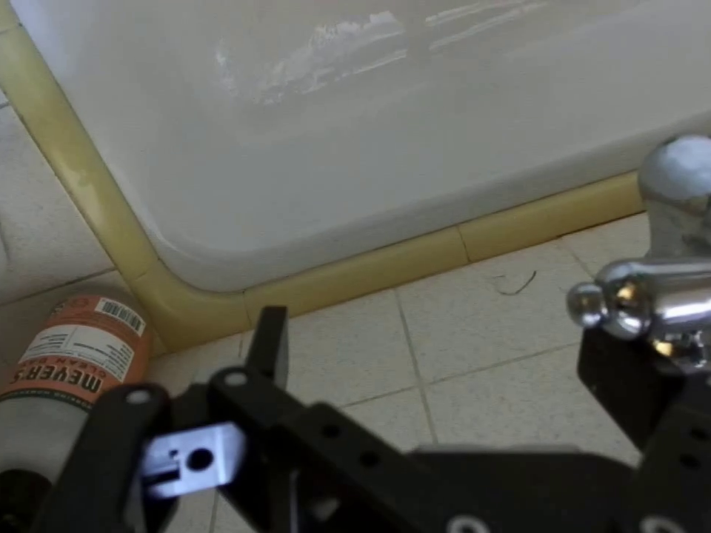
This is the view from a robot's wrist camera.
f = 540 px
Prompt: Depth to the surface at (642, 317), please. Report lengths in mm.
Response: 127mm.

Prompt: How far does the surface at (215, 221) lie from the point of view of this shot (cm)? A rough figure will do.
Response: The depth is 37cm.

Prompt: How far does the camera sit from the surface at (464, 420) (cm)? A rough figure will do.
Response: Roughly 25cm.

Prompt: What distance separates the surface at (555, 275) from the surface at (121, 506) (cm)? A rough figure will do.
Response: ~29cm

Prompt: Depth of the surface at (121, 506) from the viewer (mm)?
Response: 79mm.

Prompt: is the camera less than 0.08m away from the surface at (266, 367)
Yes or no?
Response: no

